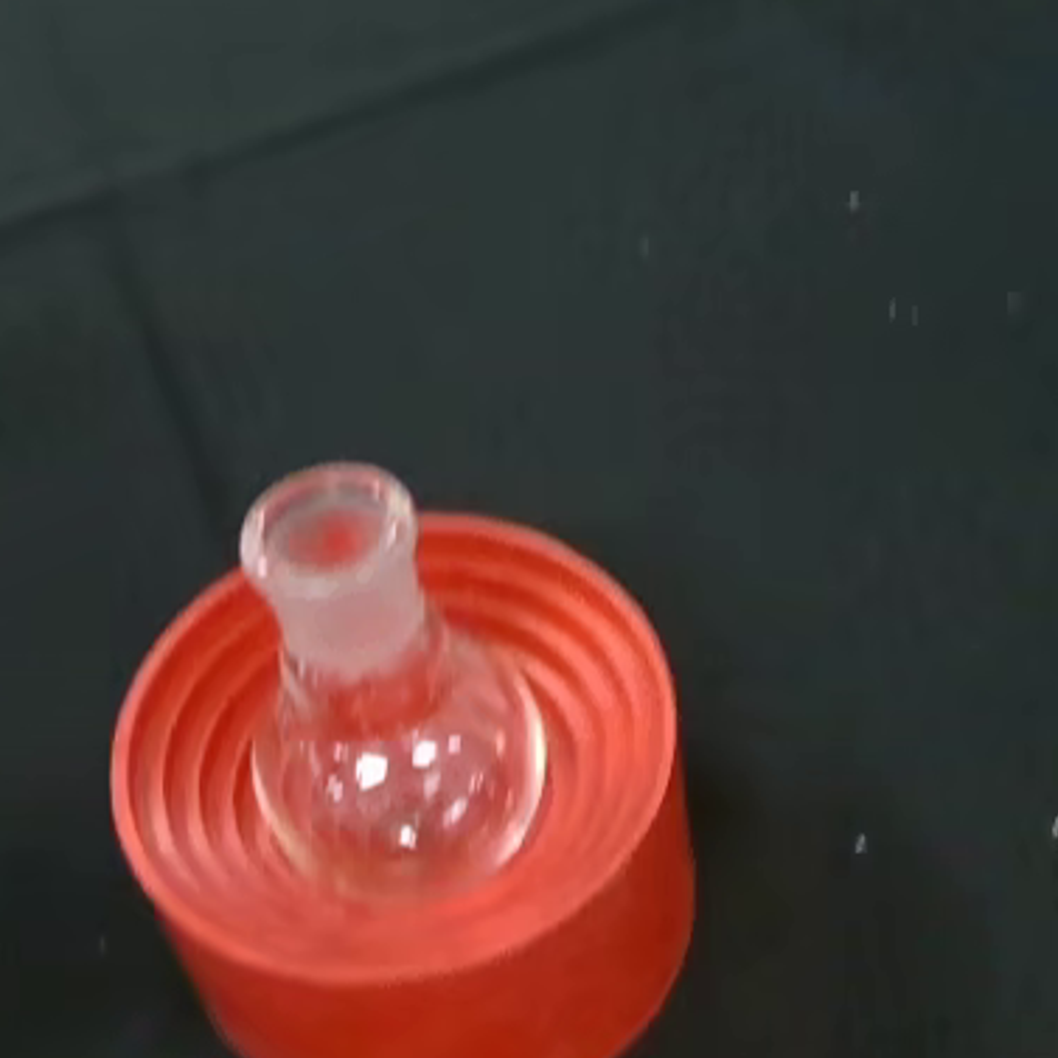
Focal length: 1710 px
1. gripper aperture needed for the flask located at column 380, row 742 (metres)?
~0.041 metres.
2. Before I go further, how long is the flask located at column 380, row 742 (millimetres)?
~71 millimetres.
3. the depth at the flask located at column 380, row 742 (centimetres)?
~27.4 centimetres.
